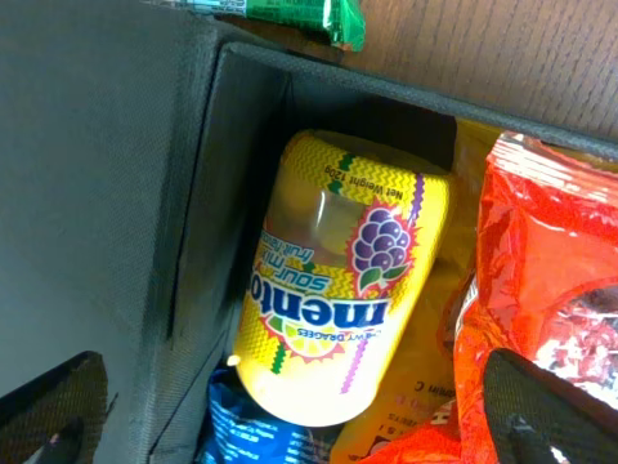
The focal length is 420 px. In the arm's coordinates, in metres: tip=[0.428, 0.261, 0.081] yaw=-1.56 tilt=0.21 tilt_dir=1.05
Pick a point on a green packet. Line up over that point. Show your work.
Green packet: pixel (343, 30)
Going straight down, the gripper lands at: (307, 320)
Gap right in the image: about 0.004 m
Gap up in the image: about 0.082 m
Image right, in the arm's axes = (cos(yaw), sin(yaw)) = (cos(-1.56), sin(-1.56)) = (0.011, -1.000)
Image up, in the arm's axes = (-sin(yaw), cos(yaw)) = (1.000, 0.011)
Move = gap right * image right + gap up * image up = 0.004 * (0.011, -1.000) + 0.082 * (1.000, 0.011) = (0.082, -0.003) m
Goal = tip + move = (0.428, 0.261) + (0.082, -0.003) = (0.510, 0.258) m
Distance to move = sqrt(0.082^2 + (-0.003)^2) = 0.082 m
Lined up before moving (within 0.02 m)? 0.082 >= 0.02, so no
